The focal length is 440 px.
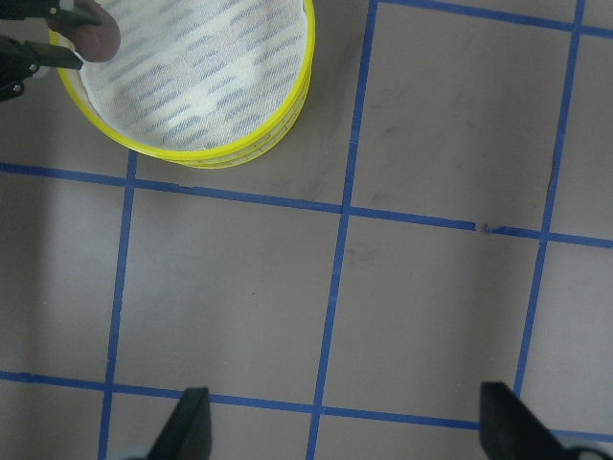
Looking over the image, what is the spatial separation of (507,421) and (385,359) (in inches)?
16.40

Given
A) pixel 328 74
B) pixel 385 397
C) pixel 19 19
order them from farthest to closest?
pixel 385 397 > pixel 328 74 > pixel 19 19

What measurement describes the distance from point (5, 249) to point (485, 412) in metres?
0.538

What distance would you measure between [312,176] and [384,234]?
0.107m

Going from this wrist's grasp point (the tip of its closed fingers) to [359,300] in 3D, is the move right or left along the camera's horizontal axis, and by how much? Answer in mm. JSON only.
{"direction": "right", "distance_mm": 45}

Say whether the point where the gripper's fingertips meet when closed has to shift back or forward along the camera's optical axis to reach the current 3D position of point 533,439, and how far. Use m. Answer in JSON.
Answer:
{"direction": "back", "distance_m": 0.049}

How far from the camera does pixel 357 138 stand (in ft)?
1.650

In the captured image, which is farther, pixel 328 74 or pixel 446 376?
pixel 446 376

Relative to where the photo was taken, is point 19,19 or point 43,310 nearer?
point 19,19

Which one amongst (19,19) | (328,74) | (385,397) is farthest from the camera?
(385,397)

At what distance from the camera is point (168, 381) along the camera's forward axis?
0.518 metres

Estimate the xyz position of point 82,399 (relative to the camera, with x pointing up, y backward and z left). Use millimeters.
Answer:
(-201, -516, 268)

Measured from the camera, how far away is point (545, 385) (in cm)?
53.8

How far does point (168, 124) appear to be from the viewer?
1.383ft

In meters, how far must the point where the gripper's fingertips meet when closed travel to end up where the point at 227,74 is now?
0.343

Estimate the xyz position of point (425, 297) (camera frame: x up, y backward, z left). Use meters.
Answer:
(-0.083, -0.522, -0.134)

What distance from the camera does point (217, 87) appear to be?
1.382 ft

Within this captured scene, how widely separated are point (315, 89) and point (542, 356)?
41.8 cm

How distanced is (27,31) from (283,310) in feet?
1.368

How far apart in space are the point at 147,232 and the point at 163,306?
0.087 meters

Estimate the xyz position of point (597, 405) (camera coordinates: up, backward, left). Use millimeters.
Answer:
(-221, -543, -352)

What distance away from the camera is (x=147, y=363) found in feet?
1.691

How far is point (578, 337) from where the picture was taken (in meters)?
0.535

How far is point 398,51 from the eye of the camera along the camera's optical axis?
19.53 inches

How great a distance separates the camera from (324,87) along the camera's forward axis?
497mm

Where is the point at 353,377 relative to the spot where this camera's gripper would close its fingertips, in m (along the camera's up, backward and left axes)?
(-0.119, -0.367, -0.039)
